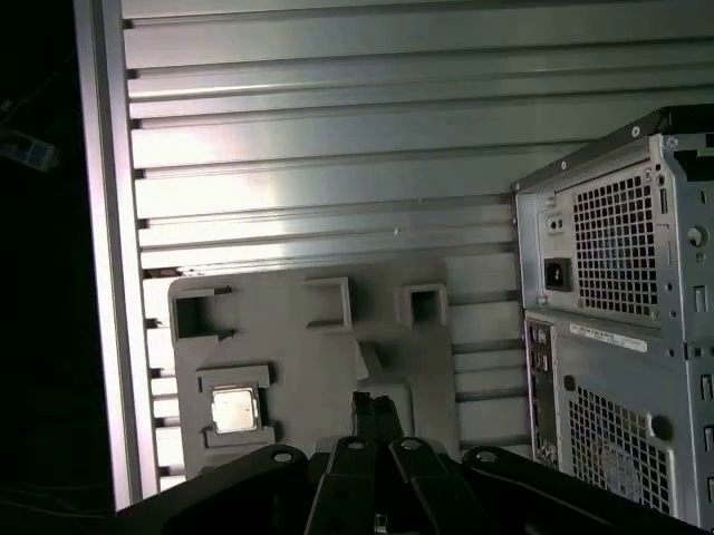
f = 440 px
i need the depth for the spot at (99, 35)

352 millimeters

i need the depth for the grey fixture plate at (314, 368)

349 millimeters

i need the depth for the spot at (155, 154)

352 millimeters

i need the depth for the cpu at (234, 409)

335 millimeters

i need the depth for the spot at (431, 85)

356 millimeters

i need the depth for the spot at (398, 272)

354 millimeters

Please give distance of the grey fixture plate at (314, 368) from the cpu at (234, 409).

67 millimeters

